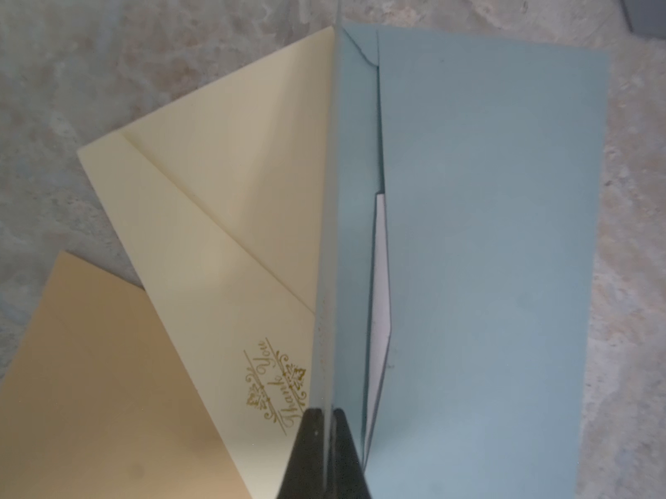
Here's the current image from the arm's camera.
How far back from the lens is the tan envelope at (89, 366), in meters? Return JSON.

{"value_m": 0.098}

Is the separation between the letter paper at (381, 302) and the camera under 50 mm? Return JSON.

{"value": false}

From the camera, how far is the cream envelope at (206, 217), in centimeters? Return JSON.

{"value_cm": 10.3}

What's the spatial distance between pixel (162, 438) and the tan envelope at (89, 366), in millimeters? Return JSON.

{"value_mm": 36}

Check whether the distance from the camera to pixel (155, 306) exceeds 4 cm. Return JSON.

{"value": true}

